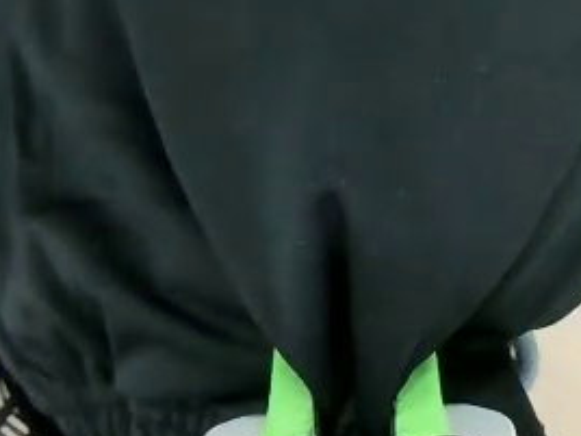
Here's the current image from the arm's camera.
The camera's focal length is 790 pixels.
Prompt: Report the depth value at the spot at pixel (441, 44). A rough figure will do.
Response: approx. 128 millimeters

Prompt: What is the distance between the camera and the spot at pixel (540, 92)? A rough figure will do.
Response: approx. 124 millimeters

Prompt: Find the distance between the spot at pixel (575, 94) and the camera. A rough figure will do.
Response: approx. 123 millimeters

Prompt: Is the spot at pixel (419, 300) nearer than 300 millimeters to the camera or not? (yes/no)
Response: yes

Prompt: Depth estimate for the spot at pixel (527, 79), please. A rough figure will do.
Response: approx. 124 millimeters

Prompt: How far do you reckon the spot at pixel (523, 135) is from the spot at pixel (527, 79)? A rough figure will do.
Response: approx. 10 millimeters

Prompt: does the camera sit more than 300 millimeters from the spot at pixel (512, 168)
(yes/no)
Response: no

